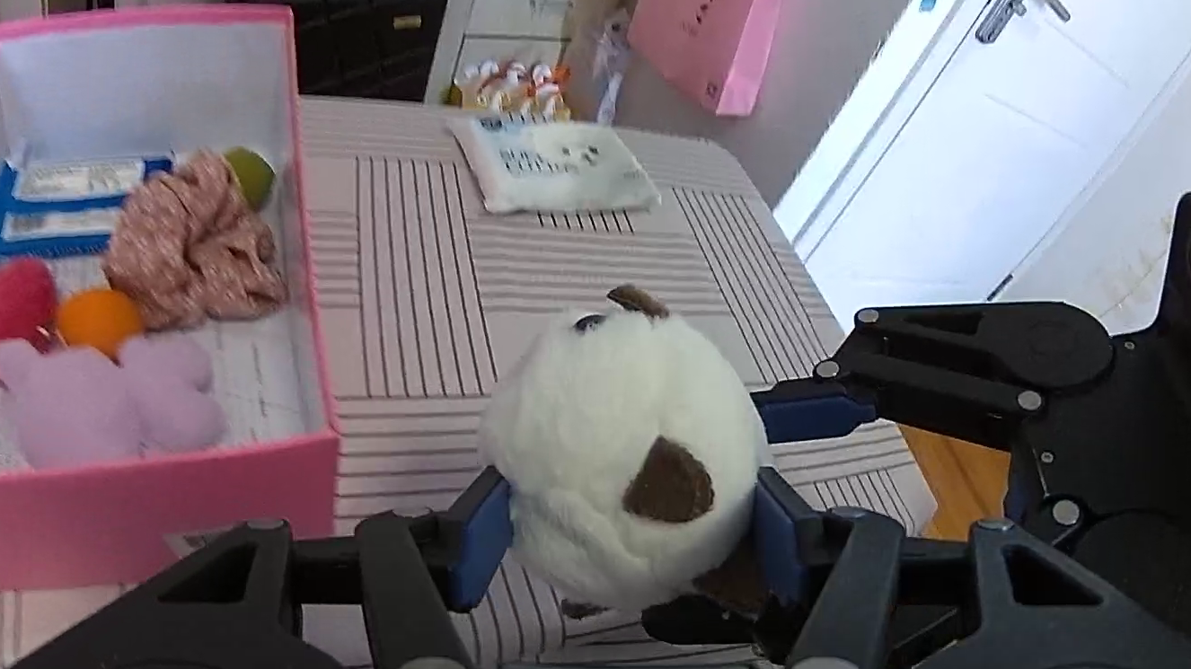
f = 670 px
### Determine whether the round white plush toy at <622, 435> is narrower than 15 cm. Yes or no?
Yes.

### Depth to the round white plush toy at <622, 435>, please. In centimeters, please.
14.4

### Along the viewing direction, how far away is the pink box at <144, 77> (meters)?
0.302

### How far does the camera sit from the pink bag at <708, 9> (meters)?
1.034

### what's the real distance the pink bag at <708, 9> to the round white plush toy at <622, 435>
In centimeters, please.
106.0

